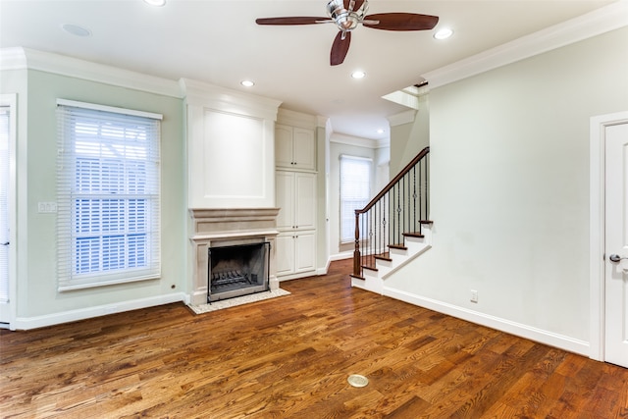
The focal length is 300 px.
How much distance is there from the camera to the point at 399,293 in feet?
13.4

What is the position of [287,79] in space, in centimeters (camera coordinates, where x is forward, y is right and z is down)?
(383, -33, -164)

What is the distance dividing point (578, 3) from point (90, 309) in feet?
18.1

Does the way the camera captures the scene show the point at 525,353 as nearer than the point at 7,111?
Yes

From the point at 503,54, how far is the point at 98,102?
4.46 meters

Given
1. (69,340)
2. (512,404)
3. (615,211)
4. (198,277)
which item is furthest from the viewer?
(198,277)

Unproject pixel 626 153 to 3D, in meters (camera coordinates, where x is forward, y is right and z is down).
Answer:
(2.42, 2.50, -0.45)

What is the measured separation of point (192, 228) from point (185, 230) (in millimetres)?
163

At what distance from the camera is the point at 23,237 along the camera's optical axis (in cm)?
318

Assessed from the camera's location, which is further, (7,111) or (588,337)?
(7,111)

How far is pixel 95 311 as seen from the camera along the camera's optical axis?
139 inches

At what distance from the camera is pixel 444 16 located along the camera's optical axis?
2525 millimetres

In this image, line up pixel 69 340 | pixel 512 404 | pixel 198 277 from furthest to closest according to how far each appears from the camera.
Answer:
pixel 198 277 > pixel 69 340 > pixel 512 404

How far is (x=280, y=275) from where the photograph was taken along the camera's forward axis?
16.8 ft

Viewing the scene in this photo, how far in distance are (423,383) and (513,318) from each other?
1.45 m

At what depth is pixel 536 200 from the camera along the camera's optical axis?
9.46 ft

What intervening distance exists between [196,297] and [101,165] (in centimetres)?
196

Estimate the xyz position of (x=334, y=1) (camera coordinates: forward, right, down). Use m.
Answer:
(1.87, 0.12, -1.29)

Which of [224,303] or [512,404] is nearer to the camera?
[512,404]

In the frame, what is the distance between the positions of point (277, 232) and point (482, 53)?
3.39 m

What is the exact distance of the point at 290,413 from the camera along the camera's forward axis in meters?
1.92

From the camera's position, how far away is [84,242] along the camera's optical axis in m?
3.46

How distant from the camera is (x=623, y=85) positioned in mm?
2418
